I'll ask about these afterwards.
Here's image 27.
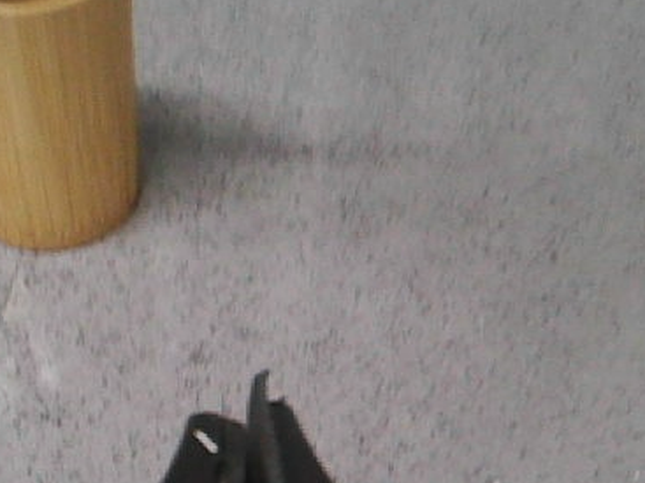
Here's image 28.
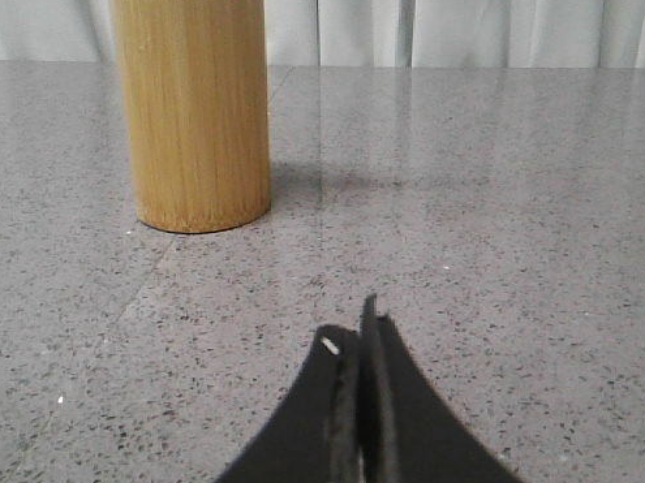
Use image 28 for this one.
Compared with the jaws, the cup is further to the left in the image.
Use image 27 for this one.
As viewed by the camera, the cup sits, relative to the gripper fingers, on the left.
